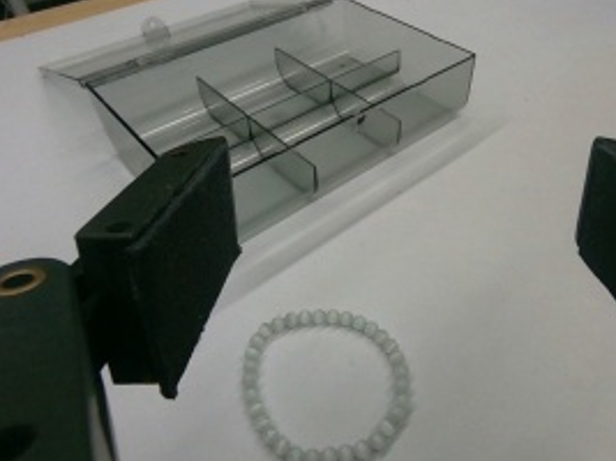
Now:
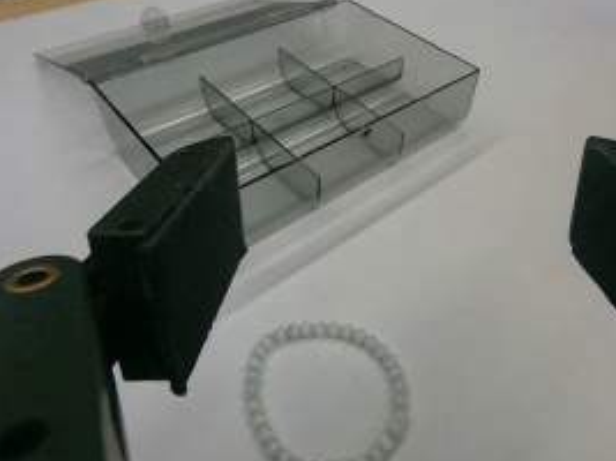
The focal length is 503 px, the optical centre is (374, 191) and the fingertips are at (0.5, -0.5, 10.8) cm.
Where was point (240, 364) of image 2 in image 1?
[238, 354]
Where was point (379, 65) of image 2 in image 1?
[375, 58]
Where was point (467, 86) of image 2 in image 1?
[463, 72]
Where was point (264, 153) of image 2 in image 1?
[261, 148]
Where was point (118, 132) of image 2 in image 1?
[118, 135]
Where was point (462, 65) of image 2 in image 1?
[458, 51]
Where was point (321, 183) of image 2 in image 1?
[318, 173]
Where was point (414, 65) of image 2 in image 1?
[410, 56]
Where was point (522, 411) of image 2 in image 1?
[529, 394]
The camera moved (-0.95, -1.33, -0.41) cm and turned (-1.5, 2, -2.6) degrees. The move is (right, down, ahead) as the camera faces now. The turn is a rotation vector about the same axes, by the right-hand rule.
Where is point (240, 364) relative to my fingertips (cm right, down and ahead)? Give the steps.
Same point in image 1: (238, 354)
Lens distortion: small
With the camera's turn undone = (238, 354) rotated by (1.5, -2, 2.6) degrees = (213, 334)
Parallax in y = 334 − 364 = -30 px
Pixels from centre = 334 − 191 = 143 px
Depth = (focal length × move down − pixels from centre × move ahead) ÷ parallax = (503 × (-1.33) − 143 × (-0.41)) ÷ (-30) = (-668.99 − (-58.63)) ÷ (-30) = -610.36 ÷ (-30) = 20.3 cm
Right of the camera = (x − centre x) × depth ÷ focal length = (240 − 374) × 20.3 ÷ 503 = -5.4 cm
Down from the camera = (y − centre y) × depth ÷ focal length = (364 − 191) × 20.3 ÷ 503 = 7.0 cm
Offset = (right, down, depth) − fingertips = (-5.4, 7.0, 20.3) − (0.5, -0.5, 10.8) = (-5.9, 7.5, 9.5) cm
Would the fingertips close on that exact spot? no
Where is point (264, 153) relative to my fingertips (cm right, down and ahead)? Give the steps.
Same point in image 1: (261, 148)
Lens distortion: small
With the camera's turn undone = (261, 148) rotated by (1.5, -2, 2.6) degrees = (244, 129)
Parallax in y = 129 − 153 = -24 px
Pixels from centre = 129 − 191 = -62 px
Depth = (focal length × move down − pixels from centre × move ahead) ÷ parallax = (503 × (-1.33) − (-62) × (-0.41)) ÷ (-24) = (-668.99 − 25.42) ÷ (-24) = -694.41 ÷ (-24) = 28.9 cm
Right of the camera = (x − centre x) × depth ÷ focal length = (264 − 374) × 28.9 ÷ 503 = -6.3 cm
Down from the camera = (y − centre y) × depth ÷ focal length = (153 − 191) × 28.9 ÷ 503 = -2.2 cm
Offset = (right, down, depth) − fingertips = (-6.3, -2.2, 28.9) − (0.5, -0.5, 10.8) = (-6.8, -1.7, 18.1) cm
Would the fingertips close on that exact spot? no
